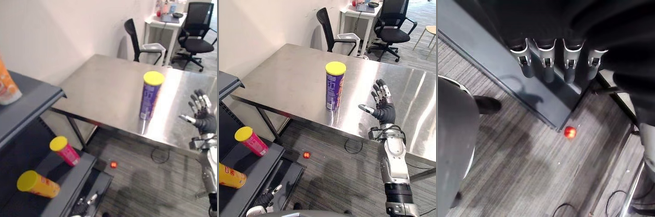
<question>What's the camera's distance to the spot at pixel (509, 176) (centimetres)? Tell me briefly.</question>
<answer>Roughly 59.6 cm from the viewpoint.</answer>
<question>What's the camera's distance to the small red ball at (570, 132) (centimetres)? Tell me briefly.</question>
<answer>Roughly 64.4 cm from the viewpoint.</answer>
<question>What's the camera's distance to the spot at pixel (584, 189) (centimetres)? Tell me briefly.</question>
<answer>Roughly 71.1 cm from the viewpoint.</answer>
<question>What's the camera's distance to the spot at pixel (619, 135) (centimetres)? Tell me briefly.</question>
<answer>Roughly 80.0 cm from the viewpoint.</answer>
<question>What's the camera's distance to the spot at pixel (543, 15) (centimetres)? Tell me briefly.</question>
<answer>Roughly 6.6 cm from the viewpoint.</answer>
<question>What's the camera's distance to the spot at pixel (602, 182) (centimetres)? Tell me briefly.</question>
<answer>Roughly 75.1 cm from the viewpoint.</answer>
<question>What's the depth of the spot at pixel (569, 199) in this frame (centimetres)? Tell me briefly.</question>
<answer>Maybe 68.1 cm.</answer>
